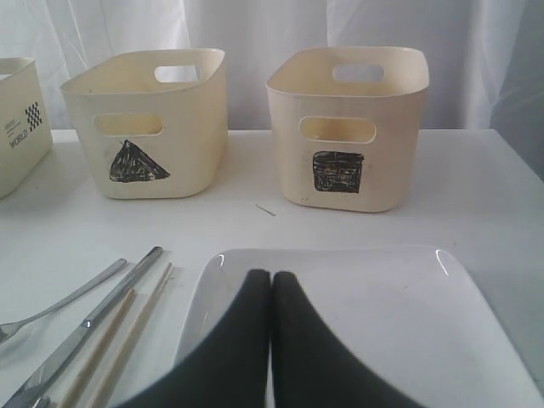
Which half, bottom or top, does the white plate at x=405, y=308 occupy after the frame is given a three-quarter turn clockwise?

Top.

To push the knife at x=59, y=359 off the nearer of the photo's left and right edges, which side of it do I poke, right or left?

Right.

